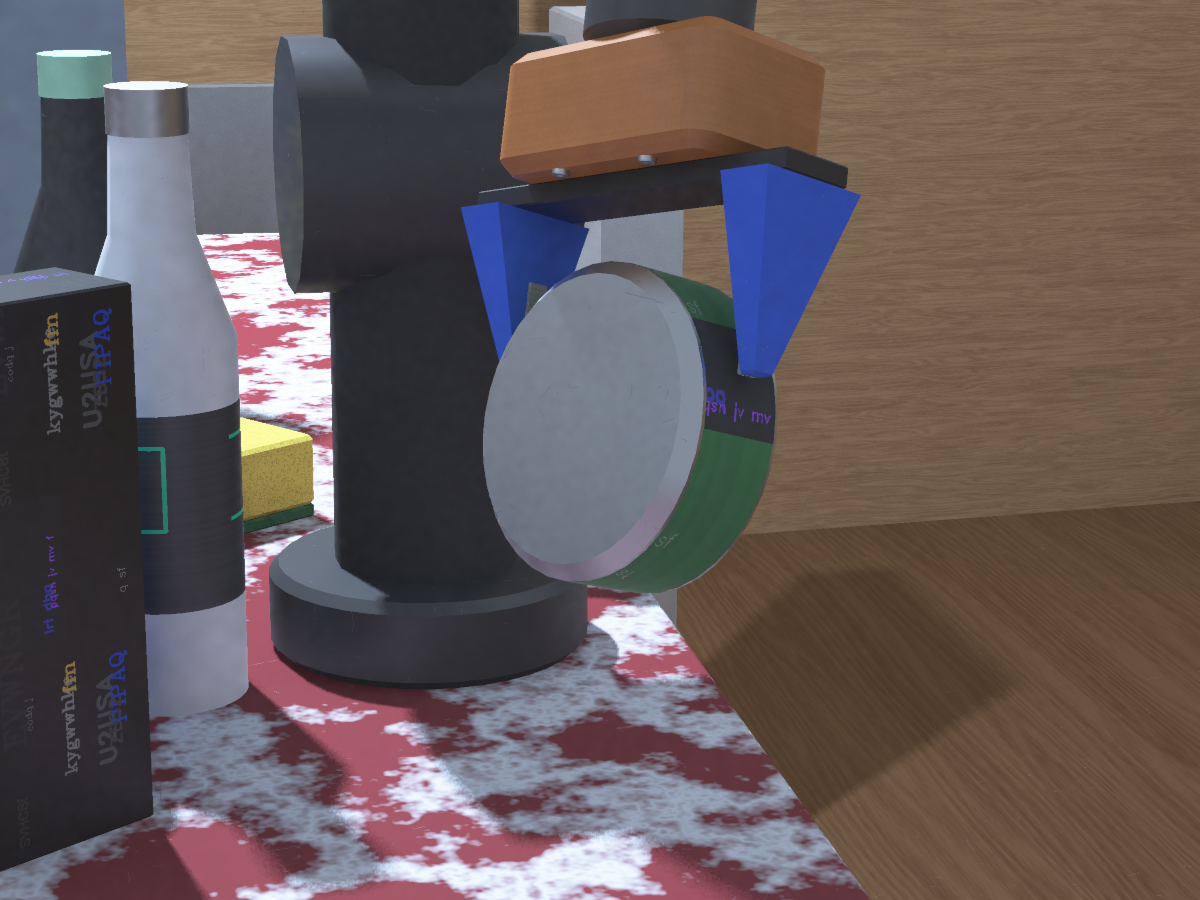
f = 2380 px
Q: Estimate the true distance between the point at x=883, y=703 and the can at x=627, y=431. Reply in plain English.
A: About 280 cm apart.
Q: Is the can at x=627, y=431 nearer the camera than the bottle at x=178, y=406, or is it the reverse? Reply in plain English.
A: The can is nearer the lens.
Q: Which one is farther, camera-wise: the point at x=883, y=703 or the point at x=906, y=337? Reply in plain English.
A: Looks like the point at x=906, y=337.
